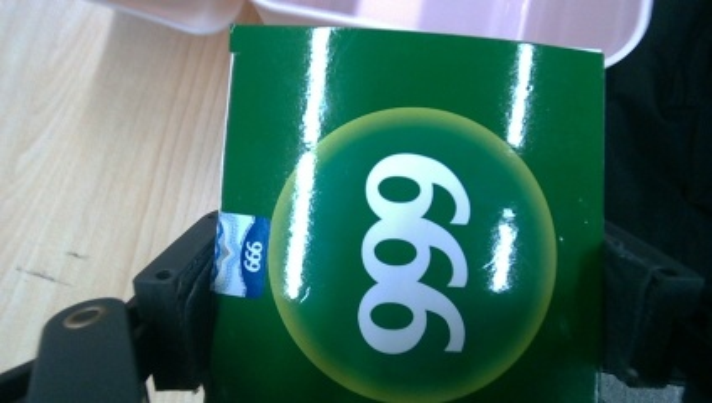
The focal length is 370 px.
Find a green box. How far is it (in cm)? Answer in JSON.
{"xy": [407, 282], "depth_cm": 7.1}
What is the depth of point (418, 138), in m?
0.073
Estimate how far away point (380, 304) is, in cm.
7.1
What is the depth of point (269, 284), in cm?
7.2
